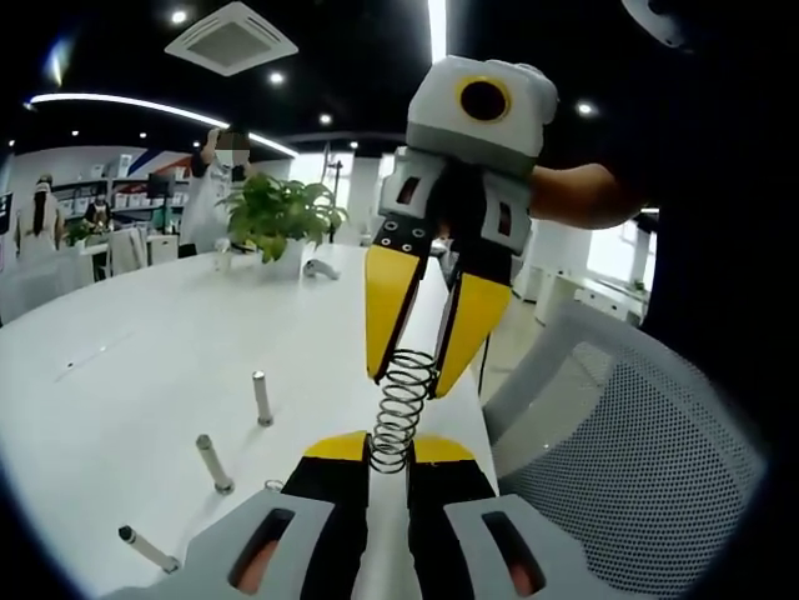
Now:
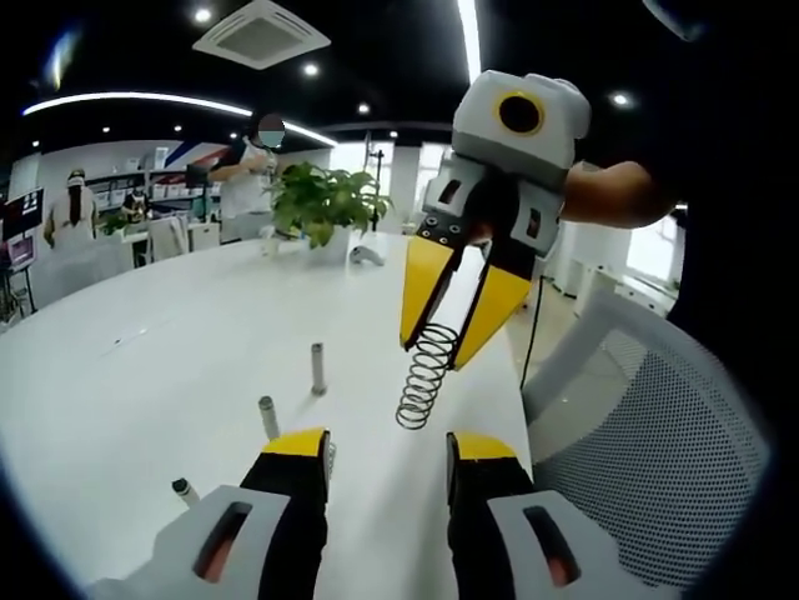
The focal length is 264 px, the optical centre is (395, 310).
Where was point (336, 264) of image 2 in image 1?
[289, 279]
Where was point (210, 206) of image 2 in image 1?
[169, 217]
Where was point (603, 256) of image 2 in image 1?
[563, 261]
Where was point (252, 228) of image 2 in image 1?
[209, 240]
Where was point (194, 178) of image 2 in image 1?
[155, 187]
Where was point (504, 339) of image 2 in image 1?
hidden
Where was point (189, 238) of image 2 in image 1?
[147, 250]
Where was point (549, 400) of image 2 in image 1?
[515, 416]
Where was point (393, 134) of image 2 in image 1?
[354, 144]
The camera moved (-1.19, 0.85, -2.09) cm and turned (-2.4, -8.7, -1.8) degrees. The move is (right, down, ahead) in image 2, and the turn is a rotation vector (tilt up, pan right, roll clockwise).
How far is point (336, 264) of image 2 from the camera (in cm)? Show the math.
In image 1: (289, 279)
Lens distortion: small
Without the rotation = (289, 279) rotated by (2.4, 8.7, 1.8) degrees = (334, 267)
Disparity in y = 267 − 264 = 3 px, too small to triangulate
Depth by eye ≈ 82.2 cm
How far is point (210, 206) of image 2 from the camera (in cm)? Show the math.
In image 1: (169, 217)
Lens distortion: too large to triangulate
Depth by eye ≈ 300.0 cm
